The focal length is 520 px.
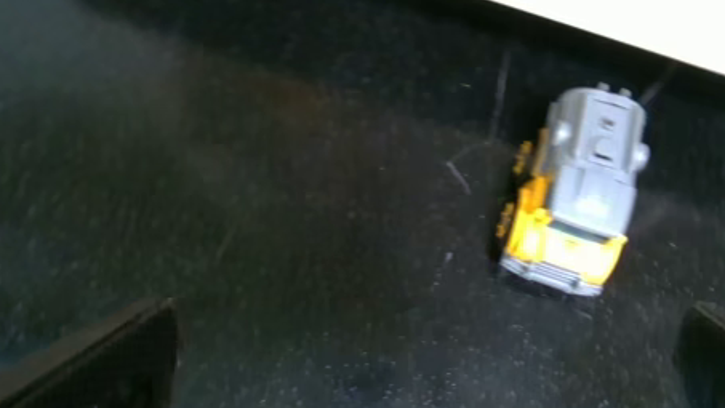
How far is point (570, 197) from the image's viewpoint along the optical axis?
0.251 m

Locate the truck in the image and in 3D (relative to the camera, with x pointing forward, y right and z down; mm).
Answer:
(576,192), at (251, 107, -6)

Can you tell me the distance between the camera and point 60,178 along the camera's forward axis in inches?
12.95

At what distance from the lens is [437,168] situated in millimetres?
329

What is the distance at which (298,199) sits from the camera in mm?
323

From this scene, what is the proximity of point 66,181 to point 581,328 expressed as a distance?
32.1 centimetres

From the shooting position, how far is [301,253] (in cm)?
31.2

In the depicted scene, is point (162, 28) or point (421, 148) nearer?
point (421, 148)

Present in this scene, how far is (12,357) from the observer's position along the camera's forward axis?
29.4 centimetres

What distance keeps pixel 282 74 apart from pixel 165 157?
9.3cm

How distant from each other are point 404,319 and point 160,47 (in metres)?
0.246

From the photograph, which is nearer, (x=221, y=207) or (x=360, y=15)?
(x=221, y=207)

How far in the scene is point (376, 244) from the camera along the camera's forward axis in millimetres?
313

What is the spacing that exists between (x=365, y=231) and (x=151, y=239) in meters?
0.126

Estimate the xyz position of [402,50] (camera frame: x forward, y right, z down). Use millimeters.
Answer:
(358, 29, -108)

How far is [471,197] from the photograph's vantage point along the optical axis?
322 millimetres

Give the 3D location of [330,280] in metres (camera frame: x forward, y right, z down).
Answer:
(0.306, -0.018, 0.044)

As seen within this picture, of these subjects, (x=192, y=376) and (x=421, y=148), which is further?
(x=421, y=148)
